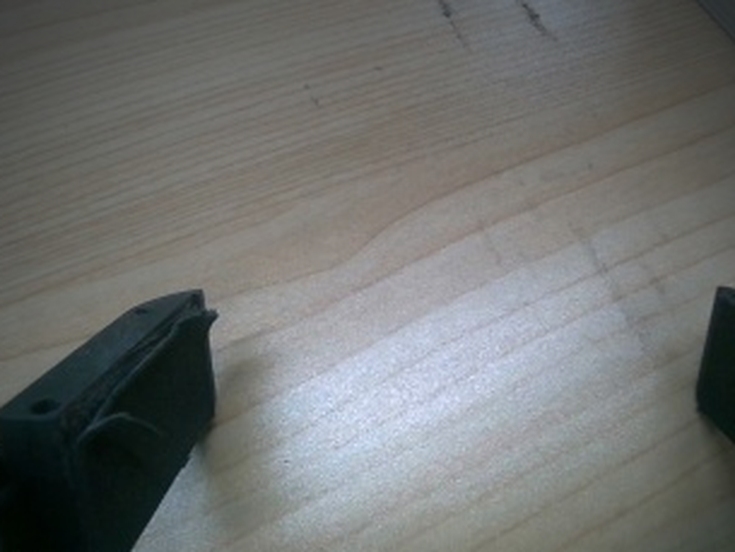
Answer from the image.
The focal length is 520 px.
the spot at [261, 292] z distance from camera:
4.5 in
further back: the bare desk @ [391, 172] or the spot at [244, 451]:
the bare desk @ [391, 172]
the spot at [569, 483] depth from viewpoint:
3.6 in
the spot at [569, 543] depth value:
3.5 in
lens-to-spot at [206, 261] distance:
4.7 in
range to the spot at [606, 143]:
4.8 in
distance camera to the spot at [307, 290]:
4.4 in
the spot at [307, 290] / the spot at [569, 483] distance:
2.5 in
